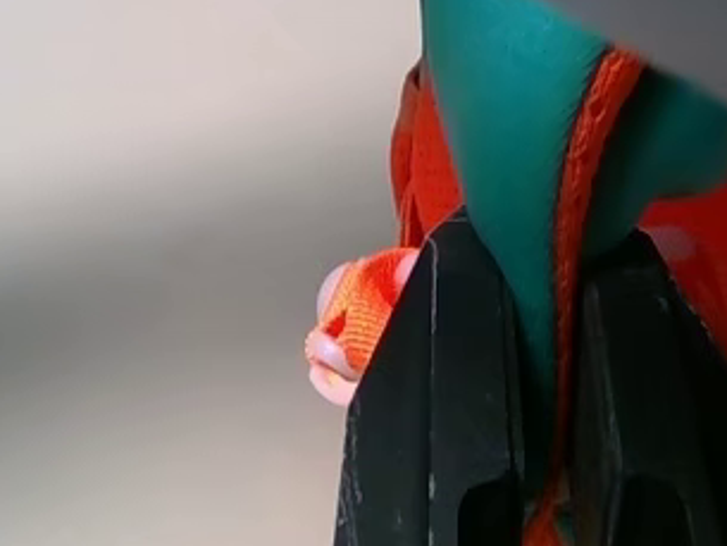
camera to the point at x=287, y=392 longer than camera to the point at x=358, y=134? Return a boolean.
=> False
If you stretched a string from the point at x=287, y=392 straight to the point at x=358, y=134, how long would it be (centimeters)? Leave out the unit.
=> 12
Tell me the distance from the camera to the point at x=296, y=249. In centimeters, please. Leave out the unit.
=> 34
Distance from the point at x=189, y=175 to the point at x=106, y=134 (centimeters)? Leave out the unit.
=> 5
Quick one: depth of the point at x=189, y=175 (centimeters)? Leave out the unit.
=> 37
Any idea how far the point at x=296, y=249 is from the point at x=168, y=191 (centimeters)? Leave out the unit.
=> 6
